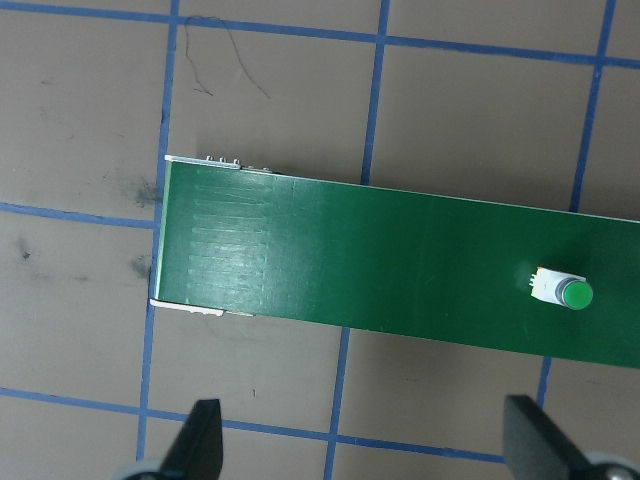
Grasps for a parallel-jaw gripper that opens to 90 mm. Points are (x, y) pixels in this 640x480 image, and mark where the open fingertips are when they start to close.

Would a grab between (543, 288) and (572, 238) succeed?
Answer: No

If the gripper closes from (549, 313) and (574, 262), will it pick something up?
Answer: Yes

